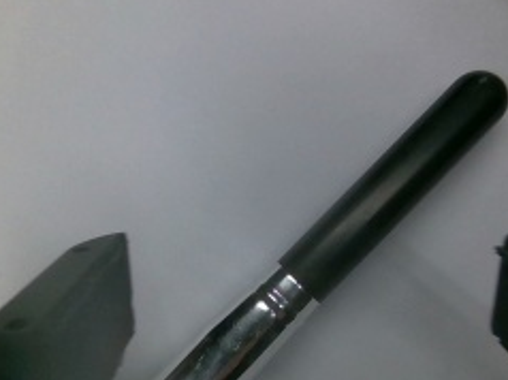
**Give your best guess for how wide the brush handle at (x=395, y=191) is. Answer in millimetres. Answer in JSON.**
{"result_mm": 16}

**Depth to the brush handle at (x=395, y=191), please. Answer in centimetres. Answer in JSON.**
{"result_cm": 12.4}

